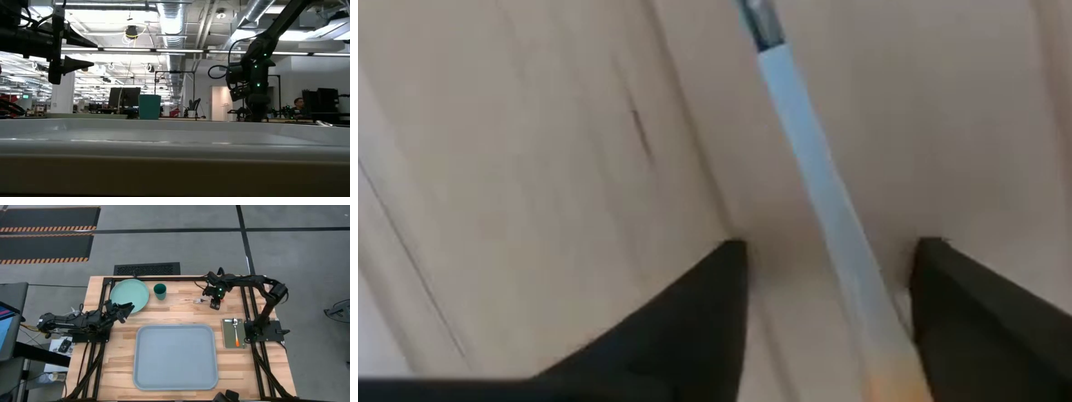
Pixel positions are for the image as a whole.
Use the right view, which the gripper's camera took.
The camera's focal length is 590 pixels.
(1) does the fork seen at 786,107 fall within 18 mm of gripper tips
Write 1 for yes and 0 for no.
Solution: 0
